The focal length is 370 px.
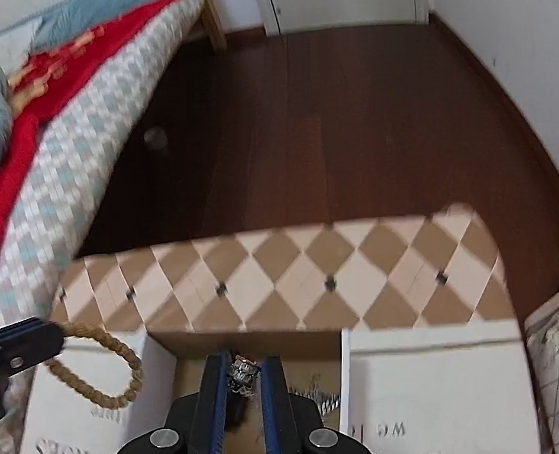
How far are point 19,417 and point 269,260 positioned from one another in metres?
0.438

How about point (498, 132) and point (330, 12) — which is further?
point (330, 12)

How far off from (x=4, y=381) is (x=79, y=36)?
170.6 cm

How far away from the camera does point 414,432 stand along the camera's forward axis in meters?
0.271

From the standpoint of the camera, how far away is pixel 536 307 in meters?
0.739

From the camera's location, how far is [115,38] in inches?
40.39

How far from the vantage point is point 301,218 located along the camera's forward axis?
1.032 meters

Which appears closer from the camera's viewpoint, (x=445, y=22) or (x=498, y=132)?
(x=498, y=132)

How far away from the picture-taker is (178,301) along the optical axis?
40.0cm

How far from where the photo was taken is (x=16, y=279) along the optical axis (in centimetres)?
46.9

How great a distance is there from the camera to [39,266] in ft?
1.625

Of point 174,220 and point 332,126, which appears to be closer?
point 174,220

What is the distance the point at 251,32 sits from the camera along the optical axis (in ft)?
6.261

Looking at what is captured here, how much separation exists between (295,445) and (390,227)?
36.2 centimetres

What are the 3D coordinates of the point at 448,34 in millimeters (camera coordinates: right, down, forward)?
(897, -1027, 1574)

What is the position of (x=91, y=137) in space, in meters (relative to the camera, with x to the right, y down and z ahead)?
(-0.396, -0.205, 0.698)

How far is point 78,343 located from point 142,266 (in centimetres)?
13.0

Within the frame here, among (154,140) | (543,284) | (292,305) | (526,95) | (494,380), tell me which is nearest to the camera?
(494,380)

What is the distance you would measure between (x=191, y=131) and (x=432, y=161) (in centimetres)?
91.9

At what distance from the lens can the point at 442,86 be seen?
1.341 m

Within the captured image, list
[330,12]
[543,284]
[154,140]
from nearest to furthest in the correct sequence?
[543,284], [154,140], [330,12]

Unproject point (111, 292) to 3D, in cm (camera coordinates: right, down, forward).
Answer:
(-21.5, 8.1, 42.7)

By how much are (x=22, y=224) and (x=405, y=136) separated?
3.718 ft
